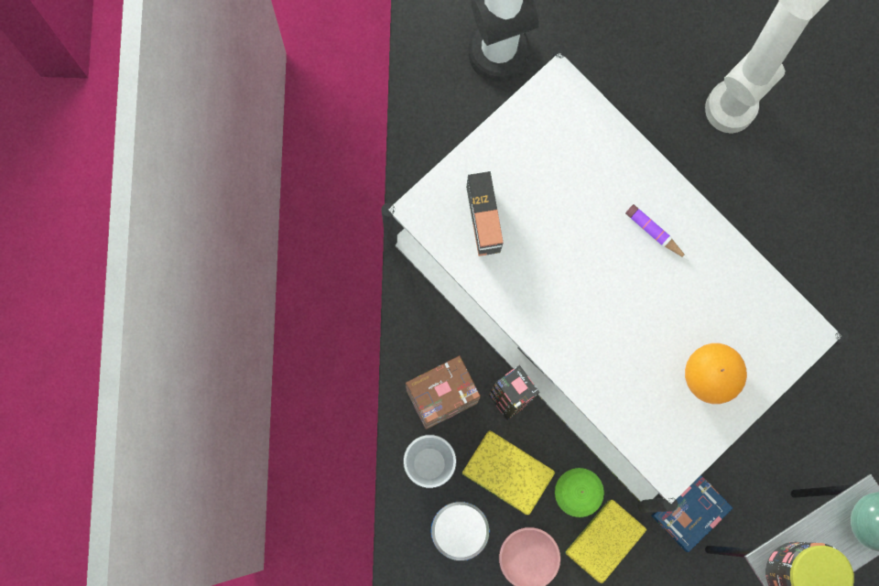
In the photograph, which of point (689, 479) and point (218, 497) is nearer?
point (689, 479)

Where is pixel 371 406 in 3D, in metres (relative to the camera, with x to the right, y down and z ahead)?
(-0.137, 0.228, 2.889)

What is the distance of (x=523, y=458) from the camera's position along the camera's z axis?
192.6 centimetres

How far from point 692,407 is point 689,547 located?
10.00 inches

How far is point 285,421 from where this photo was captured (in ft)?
9.453

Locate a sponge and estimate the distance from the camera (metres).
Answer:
[605, 541], 1.909 metres

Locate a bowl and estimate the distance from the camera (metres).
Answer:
[529,558], 1.935 metres

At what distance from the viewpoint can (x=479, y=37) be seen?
6.620ft

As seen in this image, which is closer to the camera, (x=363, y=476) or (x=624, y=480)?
(x=624, y=480)

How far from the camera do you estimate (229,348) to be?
88.57 inches

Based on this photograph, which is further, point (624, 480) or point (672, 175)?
point (624, 480)

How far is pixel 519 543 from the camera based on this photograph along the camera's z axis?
1.937 metres

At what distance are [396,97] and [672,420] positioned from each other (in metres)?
0.622

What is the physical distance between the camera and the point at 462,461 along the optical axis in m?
1.958

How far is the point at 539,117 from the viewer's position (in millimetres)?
1819

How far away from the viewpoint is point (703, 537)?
6.305ft

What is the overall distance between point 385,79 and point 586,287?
1.324 m

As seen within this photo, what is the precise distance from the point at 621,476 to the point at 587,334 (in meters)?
0.269

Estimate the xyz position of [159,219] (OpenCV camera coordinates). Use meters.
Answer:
(-0.319, -0.084, 1.637)
